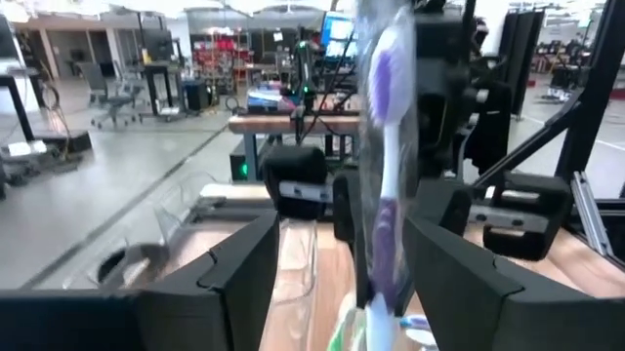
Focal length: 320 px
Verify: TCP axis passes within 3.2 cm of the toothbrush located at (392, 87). Nope
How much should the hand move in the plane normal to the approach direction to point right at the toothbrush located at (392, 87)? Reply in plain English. In the end effector's frame, pointing the fingers straight at the toothbrush located at (392, 87) calls for a shift of 2.0 cm to the right and 4.7 cm up.
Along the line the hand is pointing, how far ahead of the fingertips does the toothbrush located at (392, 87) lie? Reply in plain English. Projected onto the approach axis, the distance from the fingertips to the toothbrush located at (392, 87) comes to 3.0 cm.
